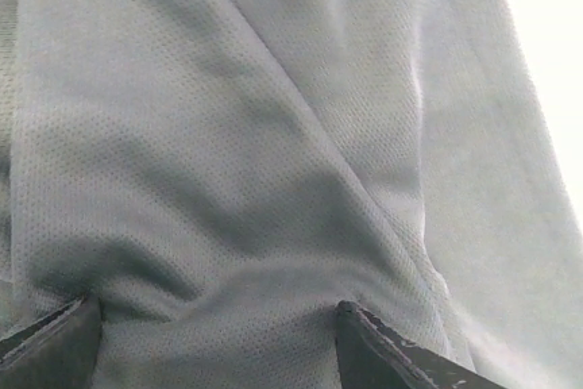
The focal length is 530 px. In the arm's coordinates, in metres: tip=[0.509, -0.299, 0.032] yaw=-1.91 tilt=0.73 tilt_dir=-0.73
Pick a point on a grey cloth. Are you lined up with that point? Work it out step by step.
Grey cloth: pixel (230, 130)
Spot straight below the gripper: (209, 306)
Offset right in the picture ≈ 0.007 m
Offset up in the picture ≈ 0.050 m
Picture right, in the arm's axes = (cos(yaw), sin(yaw)) = (cos(-1.91), sin(-1.91)) = (-0.333, -0.943)
Picture up, in the arm's axes = (-sin(yaw), cos(yaw)) = (0.943, -0.333)
Move = offset right × picture right + offset up × picture up = 0.007 × (-0.333, -0.943) + 0.050 × (0.943, -0.333) = (0.045, -0.023) m
Target = tip + move = (0.509, -0.299) + (0.045, -0.023) = (0.554, -0.322) m
Length of the move = √(0.045² + (-0.023)²) = 0.051 m
Lined up (within 0.02 m)? 0.051 ≥ 0.02, so no
